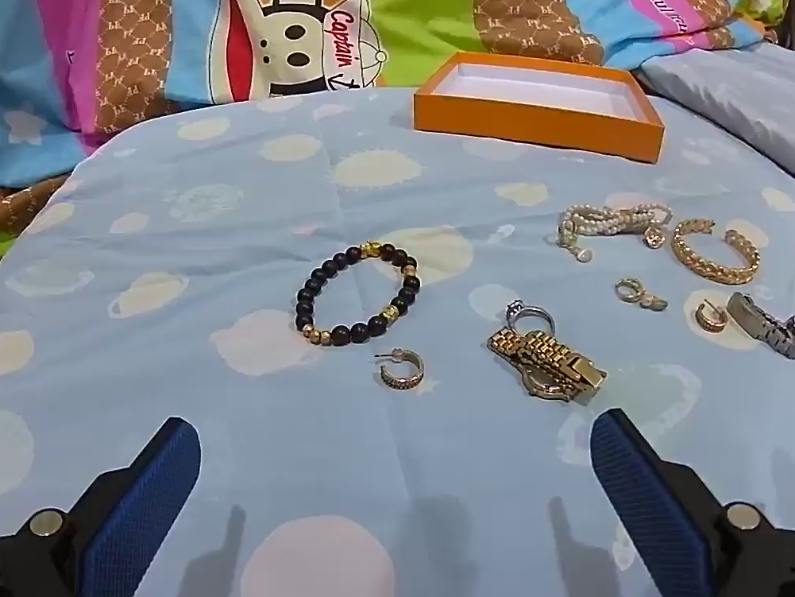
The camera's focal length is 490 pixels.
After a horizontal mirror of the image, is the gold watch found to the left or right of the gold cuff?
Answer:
Right
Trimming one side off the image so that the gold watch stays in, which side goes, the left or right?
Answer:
Left
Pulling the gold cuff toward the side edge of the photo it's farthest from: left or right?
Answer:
Left
